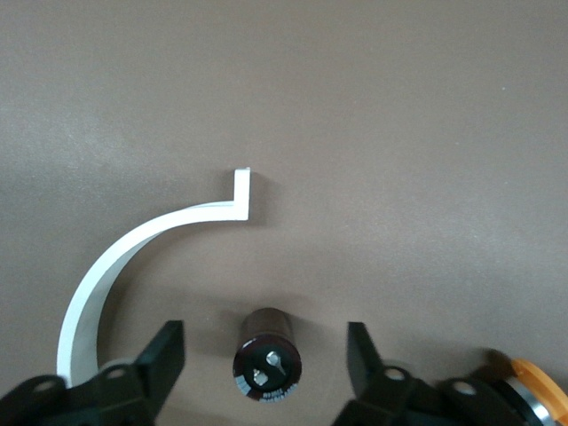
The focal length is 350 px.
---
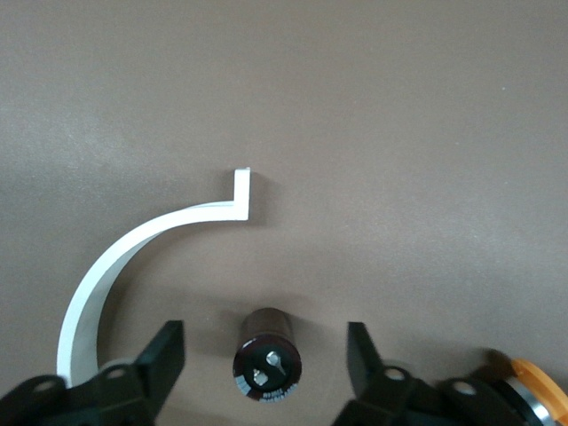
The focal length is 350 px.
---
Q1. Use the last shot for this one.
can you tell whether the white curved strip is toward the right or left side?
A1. left

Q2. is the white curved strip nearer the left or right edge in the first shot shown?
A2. left

